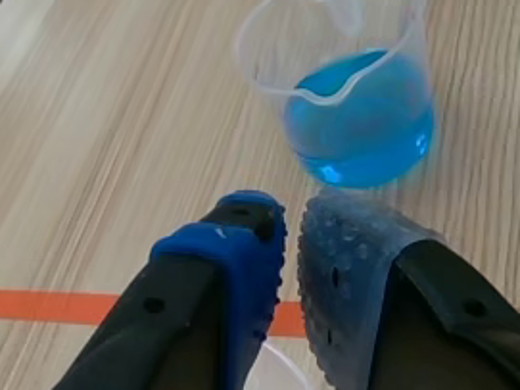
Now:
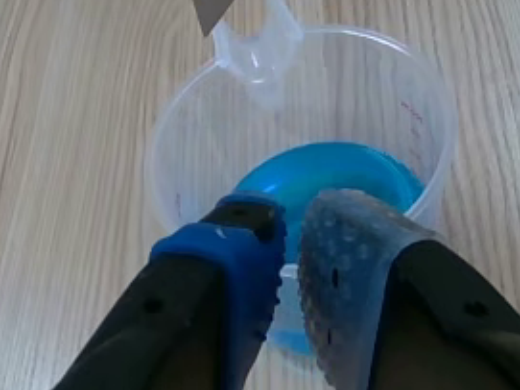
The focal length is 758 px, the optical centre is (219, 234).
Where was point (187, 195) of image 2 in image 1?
[265, 71]
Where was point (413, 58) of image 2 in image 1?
out of view
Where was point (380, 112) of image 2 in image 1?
[402, 24]
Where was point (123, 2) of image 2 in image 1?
out of view
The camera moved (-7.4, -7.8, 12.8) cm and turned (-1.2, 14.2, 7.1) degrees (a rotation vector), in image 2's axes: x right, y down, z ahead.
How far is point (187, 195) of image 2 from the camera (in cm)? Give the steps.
Match in image 1: (265, 71)
Lens distortion: small
With the camera's turn undone = (265, 71) rotated by (1.2, -14.2, -7.1) degrees = (53, 58)
Parallax in y = 58 - 195 = -137 px
Pixels from centre = 58 - 234 = -176 px
Depth = (focal length × move down - pixels from centre × move ahead) / parallax = (758 × (-7.8) - (-176) × 12.8) / (-137) = (-5912.4 - (-2252.8)) / (-137) = -3659.6 / (-137) = 26.7 cm
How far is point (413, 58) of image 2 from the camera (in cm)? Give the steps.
Match in image 1: out of view, so can't triangulate
Estimated depth ≈ 22.9 cm
